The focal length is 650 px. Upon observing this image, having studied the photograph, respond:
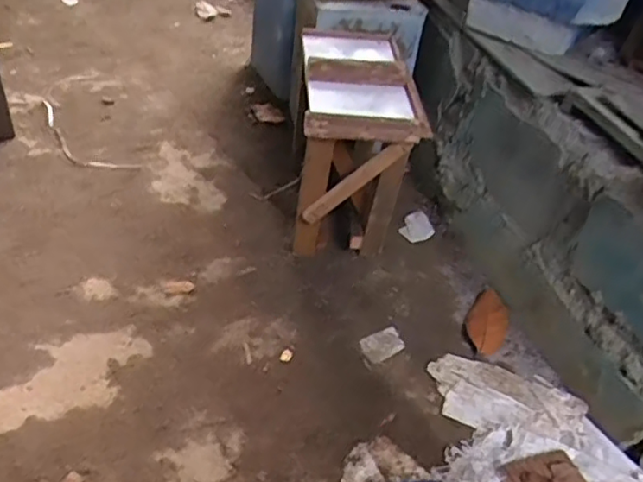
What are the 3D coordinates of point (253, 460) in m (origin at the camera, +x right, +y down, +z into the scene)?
(-0.095, 0.307, 0.911)

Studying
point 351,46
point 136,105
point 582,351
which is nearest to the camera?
point 582,351

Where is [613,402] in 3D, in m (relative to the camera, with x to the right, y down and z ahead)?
(0.442, 0.246, 0.990)

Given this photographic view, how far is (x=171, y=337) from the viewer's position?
1.05 m

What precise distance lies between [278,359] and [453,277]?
0.39 meters

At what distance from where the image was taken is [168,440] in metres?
0.92

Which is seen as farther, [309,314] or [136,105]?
[136,105]

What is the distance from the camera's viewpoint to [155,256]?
117.6 centimetres

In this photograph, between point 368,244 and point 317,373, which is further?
point 368,244

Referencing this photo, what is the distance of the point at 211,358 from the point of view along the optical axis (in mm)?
1032

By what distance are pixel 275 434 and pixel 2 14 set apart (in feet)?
4.85

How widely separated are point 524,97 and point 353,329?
1.544 feet

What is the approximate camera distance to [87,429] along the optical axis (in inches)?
35.90

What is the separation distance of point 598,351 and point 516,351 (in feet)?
0.49

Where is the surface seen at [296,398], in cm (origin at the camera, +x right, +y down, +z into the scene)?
(-3.9, 24.0, 99.2)

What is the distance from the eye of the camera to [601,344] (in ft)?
3.27

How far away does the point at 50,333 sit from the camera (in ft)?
3.37

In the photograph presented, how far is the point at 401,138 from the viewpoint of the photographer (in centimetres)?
101.1

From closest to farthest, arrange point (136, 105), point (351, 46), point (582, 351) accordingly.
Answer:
point (582, 351)
point (351, 46)
point (136, 105)

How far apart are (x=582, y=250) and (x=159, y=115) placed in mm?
959

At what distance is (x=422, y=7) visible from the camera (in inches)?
47.08

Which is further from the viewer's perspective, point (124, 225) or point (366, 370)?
point (124, 225)

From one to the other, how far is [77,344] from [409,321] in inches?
21.40
